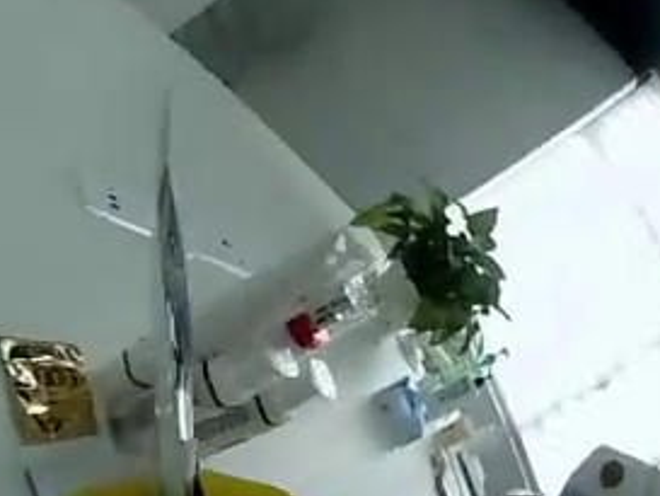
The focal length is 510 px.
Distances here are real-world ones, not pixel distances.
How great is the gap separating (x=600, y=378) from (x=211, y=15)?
10.839 feet

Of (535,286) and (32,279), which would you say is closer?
(32,279)

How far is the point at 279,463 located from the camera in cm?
45.2

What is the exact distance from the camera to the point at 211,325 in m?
0.259

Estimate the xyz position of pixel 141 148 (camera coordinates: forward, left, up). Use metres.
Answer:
(0.536, 0.208, 0.112)

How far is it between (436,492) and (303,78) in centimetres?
257.2

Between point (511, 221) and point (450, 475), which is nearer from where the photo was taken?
point (450, 475)

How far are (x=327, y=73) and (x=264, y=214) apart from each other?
2.332 meters

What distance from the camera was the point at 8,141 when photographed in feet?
1.057

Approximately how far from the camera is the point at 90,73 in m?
0.520

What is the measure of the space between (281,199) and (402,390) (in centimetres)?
43.8

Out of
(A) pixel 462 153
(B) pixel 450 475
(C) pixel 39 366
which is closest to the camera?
(C) pixel 39 366

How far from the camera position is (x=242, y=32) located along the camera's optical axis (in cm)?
320.9

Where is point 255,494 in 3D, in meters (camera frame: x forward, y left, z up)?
(0.095, 0.013, -0.050)

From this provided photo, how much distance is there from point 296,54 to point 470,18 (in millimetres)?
1123

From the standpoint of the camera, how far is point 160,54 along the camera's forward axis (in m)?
0.827

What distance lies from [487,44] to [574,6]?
2.146 feet

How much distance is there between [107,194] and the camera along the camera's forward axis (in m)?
0.421

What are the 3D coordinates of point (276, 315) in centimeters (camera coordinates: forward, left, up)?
(27.0, 2.8, -3.6)

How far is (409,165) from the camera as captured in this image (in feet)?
8.850

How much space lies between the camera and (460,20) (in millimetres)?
2775

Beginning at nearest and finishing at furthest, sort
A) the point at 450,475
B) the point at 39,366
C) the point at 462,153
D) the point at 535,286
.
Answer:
the point at 39,366 → the point at 450,475 → the point at 535,286 → the point at 462,153

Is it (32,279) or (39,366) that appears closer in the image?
(39,366)
